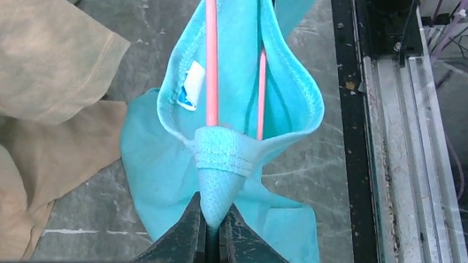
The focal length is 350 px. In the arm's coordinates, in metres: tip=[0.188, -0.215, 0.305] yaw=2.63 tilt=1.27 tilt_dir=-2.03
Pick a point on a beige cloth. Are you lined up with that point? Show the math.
Beige cloth: pixel (23, 57)
Going straight down, the gripper lands at: (221, 204)
Offset right in the image ~ -0.170 m
Offset up in the image ~ 0.141 m
Image right, in the arm's axes = (cos(yaw), sin(yaw)) = (cos(2.63), sin(2.63)) = (-0.872, 0.490)
Image up, in the arm's axes = (-sin(yaw), cos(yaw)) = (-0.490, -0.872)
Move = offset right * image right + offset up * image up = -0.170 * (-0.872, 0.490) + 0.141 * (-0.490, -0.872) = (0.079, -0.206) m
New position = tip + move = (0.188, -0.215) + (0.079, -0.206) = (0.267, -0.421) m
Length of the move = sqrt(0.079**2 + (-0.206)**2) = 0.221 m
Lined up (within 0.02 m)? 0.221 >= 0.02, so no
